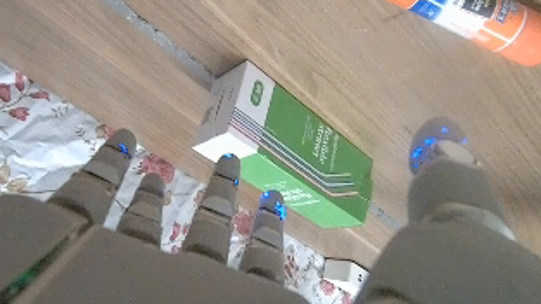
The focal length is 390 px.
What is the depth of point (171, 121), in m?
0.510
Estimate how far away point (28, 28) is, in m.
0.415
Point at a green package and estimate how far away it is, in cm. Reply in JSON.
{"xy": [301, 145], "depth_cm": 37.6}
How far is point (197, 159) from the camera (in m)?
0.594
